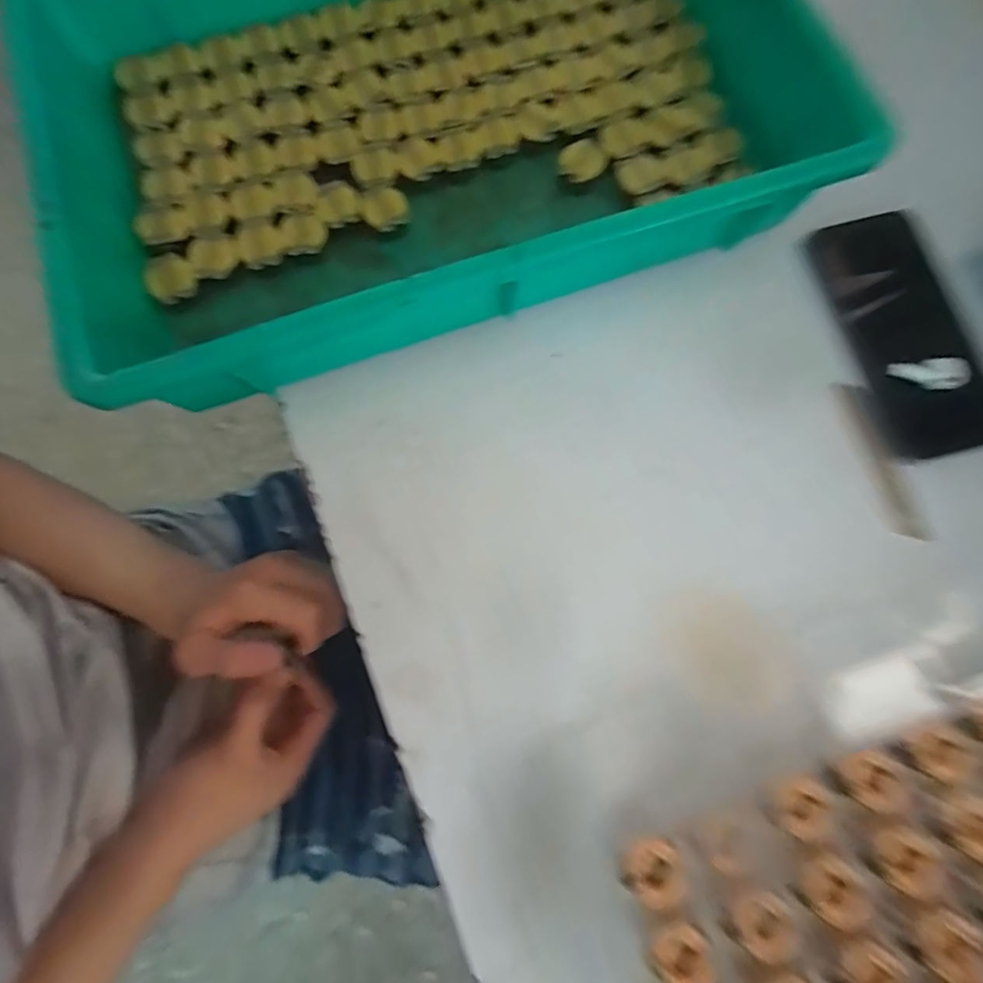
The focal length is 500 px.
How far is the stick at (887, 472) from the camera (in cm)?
29.7
